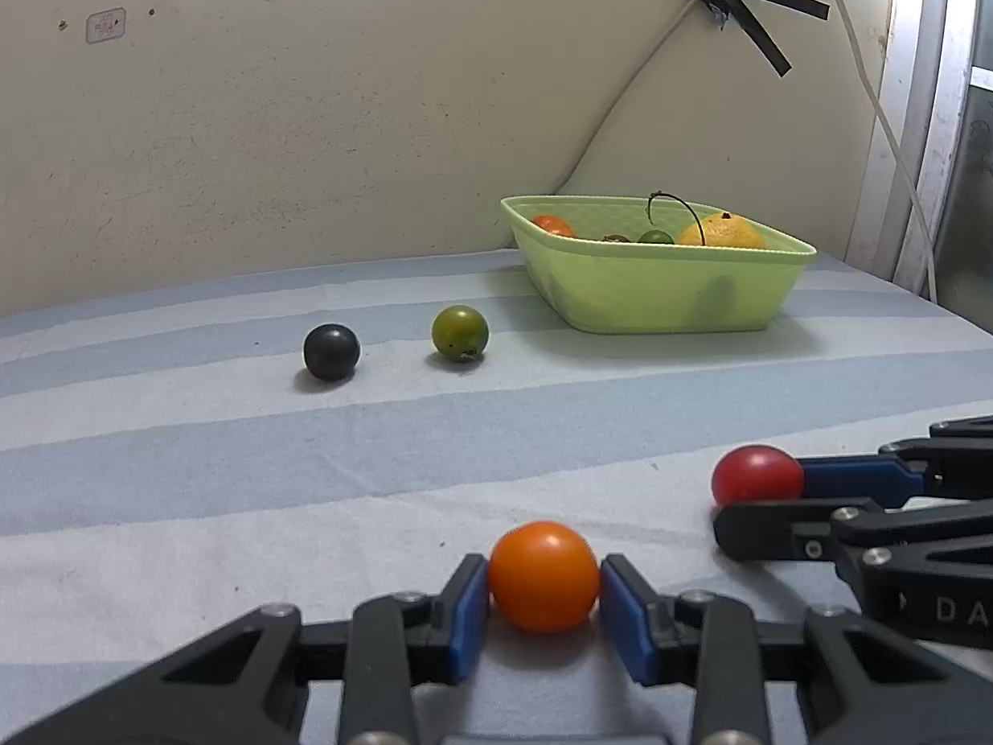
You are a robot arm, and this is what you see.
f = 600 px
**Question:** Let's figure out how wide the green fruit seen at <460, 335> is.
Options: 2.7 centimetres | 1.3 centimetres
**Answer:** 2.7 centimetres

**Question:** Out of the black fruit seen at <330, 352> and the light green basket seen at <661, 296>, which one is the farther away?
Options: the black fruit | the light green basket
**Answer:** the light green basket

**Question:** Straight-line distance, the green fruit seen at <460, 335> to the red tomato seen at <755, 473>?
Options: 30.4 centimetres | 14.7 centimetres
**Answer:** 14.7 centimetres

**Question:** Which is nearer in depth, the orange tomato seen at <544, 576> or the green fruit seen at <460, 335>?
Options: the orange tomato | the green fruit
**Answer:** the orange tomato

